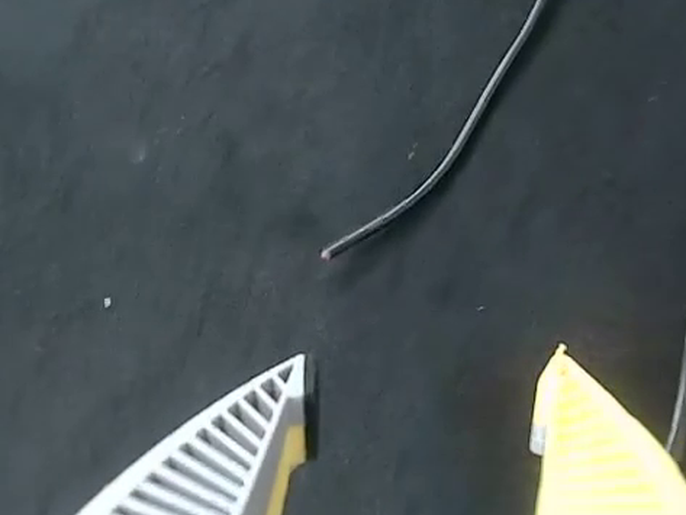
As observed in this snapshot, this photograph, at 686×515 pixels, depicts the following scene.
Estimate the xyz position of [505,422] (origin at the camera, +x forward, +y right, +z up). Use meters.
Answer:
(0.175, 0.043, -0.044)

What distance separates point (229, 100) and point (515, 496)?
15.0 cm

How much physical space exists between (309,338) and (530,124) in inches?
3.67

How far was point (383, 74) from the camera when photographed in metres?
0.22

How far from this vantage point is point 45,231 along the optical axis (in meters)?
0.22

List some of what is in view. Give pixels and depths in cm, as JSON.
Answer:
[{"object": "black table", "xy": [113, 134], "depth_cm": 22.5}]

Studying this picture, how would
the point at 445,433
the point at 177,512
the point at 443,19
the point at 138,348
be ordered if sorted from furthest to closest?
1. the point at 443,19
2. the point at 138,348
3. the point at 445,433
4. the point at 177,512

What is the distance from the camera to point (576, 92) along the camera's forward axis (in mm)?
203

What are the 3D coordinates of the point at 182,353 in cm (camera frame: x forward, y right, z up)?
(19.6, -4.8, -2.8)

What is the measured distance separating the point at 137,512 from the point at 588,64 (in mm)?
182

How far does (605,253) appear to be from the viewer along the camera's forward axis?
0.608 ft

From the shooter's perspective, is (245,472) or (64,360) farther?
(64,360)

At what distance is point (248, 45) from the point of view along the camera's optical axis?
0.23m

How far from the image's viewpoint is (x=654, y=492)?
3.57 inches

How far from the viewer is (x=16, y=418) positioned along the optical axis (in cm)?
19.8

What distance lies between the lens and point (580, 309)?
18.1cm

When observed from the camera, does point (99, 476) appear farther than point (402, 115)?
No

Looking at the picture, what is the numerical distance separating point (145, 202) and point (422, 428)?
0.11 metres
